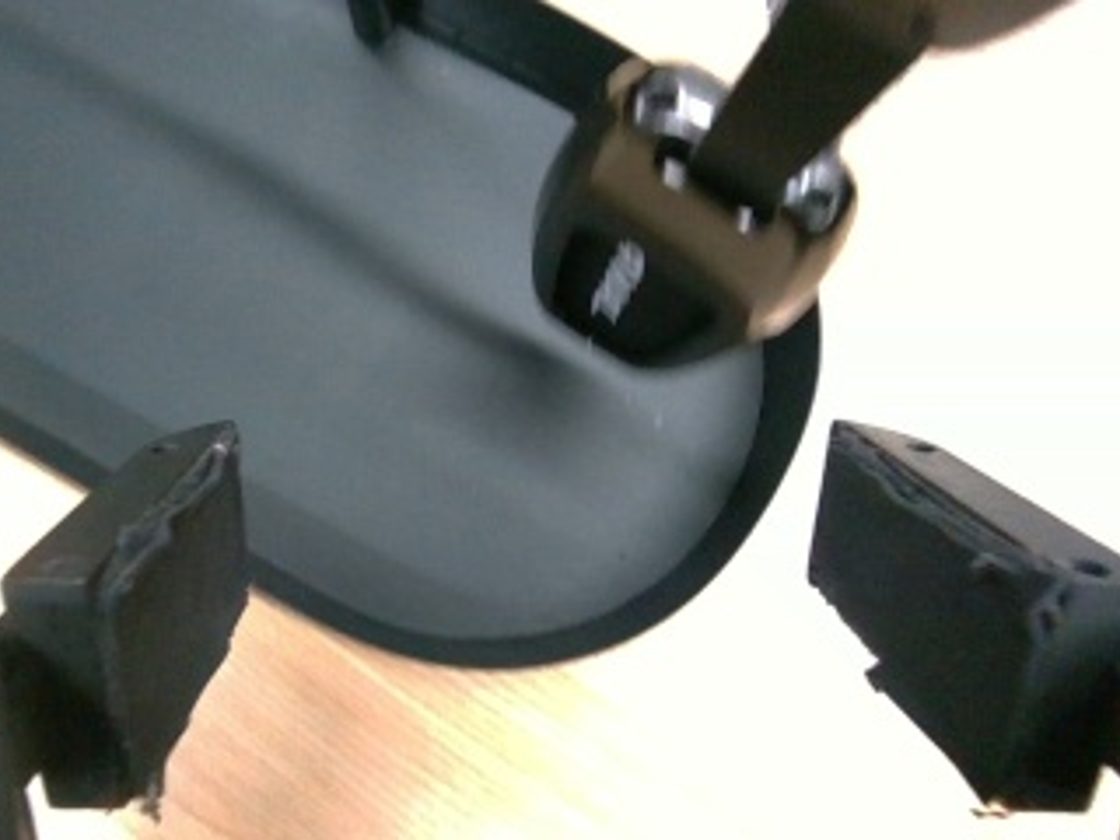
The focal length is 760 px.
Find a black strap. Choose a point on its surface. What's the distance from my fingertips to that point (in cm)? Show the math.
Where the fingertips would meet: at (524, 463), depth ≈ 11.2 cm
Black strap: at (845, 43), depth ≈ 10.1 cm
Forward = object depth − fingertip depth = 10.1 − 11.2 = -1.1 cm
Right of the fingertips ≈ 4.2 cm
Down from the fingertips ≈ -5.7 cm
Distance = √(forward² + right² + down²) = √((-1.1)² + 4.2² + (-5.7)²) = 7.2 cm
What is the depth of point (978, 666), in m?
0.070
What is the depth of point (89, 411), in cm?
20.1
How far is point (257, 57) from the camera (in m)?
0.213
